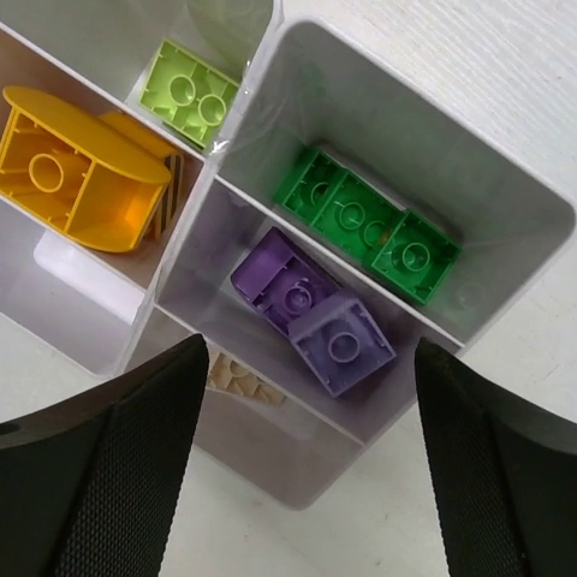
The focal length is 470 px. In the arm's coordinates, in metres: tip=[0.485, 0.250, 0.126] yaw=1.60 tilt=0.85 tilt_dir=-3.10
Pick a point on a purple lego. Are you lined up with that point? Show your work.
Purple lego: pixel (338, 339)
Going straight down, the gripper lands at: (314, 333)
Gap right in the image ≈ 0.010 m
Gap up in the image ≈ -0.002 m
Image right, in the arm's axes = (cos(yaw), sin(yaw)) = (cos(1.60), sin(1.60)) = (-0.029, 1.000)
Image up, in the arm's axes = (-sin(yaw), cos(yaw)) = (-1.000, -0.029)
Move = gap right * image right + gap up * image up = 0.010 * (-0.029, 1.000) + (-0.002) * (-1.000, -0.029) = (0.002, 0.010) m
Target = tip + move = (0.485, 0.250) + (0.002, 0.010) = (0.487, 0.260) m
Length of the move = sqrt(0.002^2 + 0.010^2) = 0.010 m
Lined up (within 0.02 m)? 0.010 < 0.02, so yes
